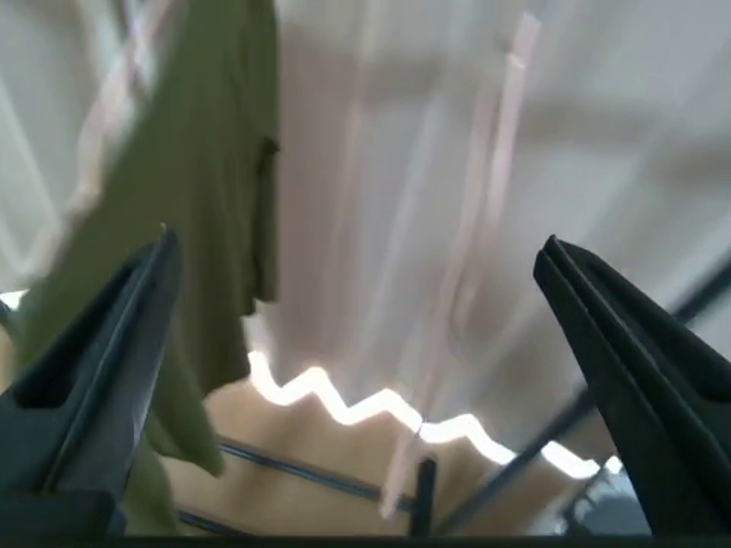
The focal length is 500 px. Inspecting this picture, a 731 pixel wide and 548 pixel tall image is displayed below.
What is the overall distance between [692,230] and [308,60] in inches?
19.95

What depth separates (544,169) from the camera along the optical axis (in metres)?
0.602

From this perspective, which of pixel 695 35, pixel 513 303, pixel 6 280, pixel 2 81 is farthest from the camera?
pixel 6 280

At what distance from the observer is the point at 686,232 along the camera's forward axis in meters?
0.639

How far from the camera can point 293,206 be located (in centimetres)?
71.7

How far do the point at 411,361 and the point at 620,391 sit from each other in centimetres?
85.7

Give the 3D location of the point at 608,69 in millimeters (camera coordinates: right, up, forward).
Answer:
(237, 201, 500)

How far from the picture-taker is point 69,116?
2.125 ft

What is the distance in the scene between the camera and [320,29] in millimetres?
509

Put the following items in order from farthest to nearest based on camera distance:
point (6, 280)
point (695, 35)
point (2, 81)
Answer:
point (6, 280), point (2, 81), point (695, 35)

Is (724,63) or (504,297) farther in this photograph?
(504,297)

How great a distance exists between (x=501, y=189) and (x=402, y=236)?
0.514ft

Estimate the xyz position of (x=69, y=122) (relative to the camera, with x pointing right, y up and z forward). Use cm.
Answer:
(-41.2, 21.1, 65.5)

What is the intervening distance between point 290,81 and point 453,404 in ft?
2.559

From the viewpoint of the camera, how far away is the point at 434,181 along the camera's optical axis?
2.109ft

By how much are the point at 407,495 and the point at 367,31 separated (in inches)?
38.09

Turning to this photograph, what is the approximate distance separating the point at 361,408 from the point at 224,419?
1.071ft

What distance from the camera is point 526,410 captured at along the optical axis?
106.0 cm

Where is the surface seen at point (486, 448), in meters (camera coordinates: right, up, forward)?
(0.286, -0.415, 1.194)

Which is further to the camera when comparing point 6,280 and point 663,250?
point 6,280

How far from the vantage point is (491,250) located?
72.1 cm

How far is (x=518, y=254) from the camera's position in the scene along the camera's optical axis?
719 mm

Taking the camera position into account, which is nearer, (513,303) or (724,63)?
(724,63)
